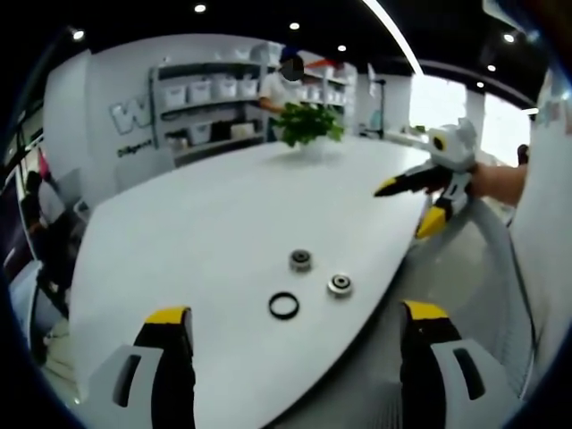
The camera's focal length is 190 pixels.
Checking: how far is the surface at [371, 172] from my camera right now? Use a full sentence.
Along the camera's viewing axis, the surface at [371, 172] is 78.8 centimeters out.

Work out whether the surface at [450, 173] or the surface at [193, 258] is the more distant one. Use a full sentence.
Depth comparison of the surface at [450, 173] and the surface at [193, 258]: the farther is the surface at [193, 258].

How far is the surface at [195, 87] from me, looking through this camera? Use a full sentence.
The range from the camera to the surface at [195, 87] is 152.9 centimeters.

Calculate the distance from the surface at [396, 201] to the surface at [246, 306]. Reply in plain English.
Straight-line distance, the surface at [396, 201] to the surface at [246, 306]: 52.6 centimeters.

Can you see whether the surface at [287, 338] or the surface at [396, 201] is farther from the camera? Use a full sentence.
Between the surface at [287, 338] and the surface at [396, 201], the greater distance from the camera belongs to the surface at [396, 201].

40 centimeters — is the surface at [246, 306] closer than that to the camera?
yes

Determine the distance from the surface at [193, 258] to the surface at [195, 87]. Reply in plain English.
Straight-line distance, the surface at [193, 258] to the surface at [195, 87]: 214.6 centimeters.

